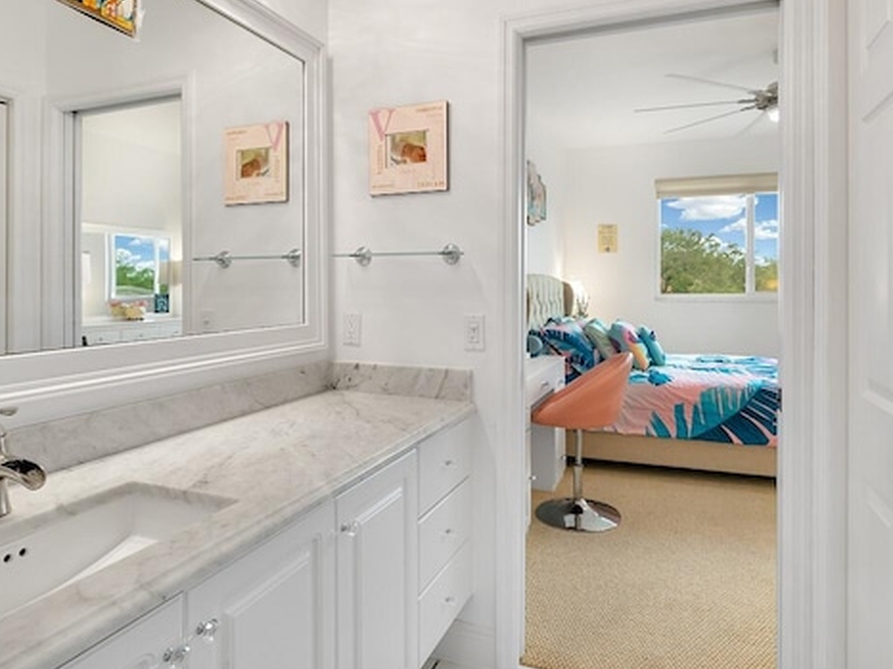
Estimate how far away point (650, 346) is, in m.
4.219
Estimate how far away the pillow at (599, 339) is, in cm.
391.0
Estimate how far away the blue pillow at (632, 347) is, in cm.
398.2
